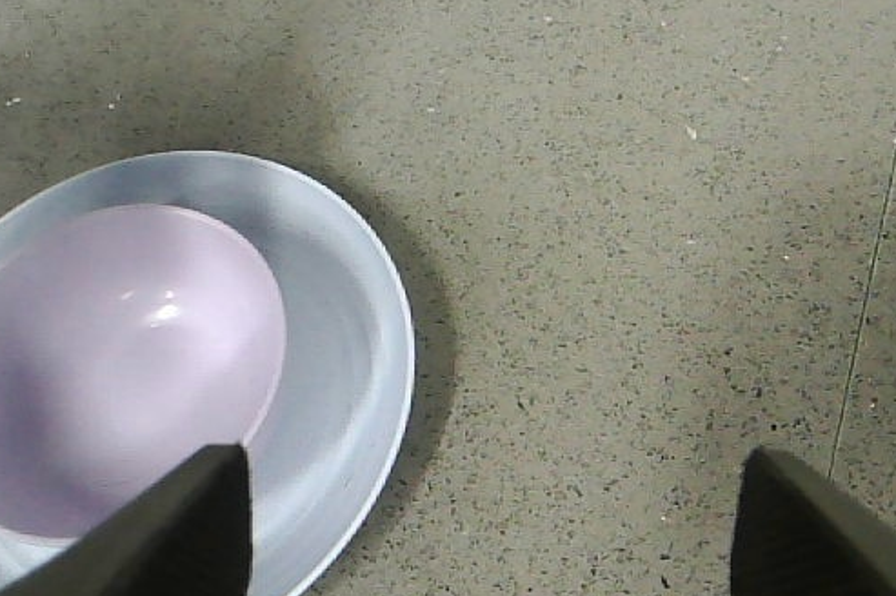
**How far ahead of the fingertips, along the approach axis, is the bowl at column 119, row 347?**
25.7 centimetres

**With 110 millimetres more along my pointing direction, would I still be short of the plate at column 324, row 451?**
yep

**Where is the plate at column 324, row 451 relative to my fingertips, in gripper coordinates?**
left by 6.7 centimetres, down by 11.7 centimetres, forward by 20.7 centimetres

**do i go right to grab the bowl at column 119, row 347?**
nope

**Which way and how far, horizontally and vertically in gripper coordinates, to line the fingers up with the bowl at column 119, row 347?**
left by 16.3 centimetres, down by 9.4 centimetres

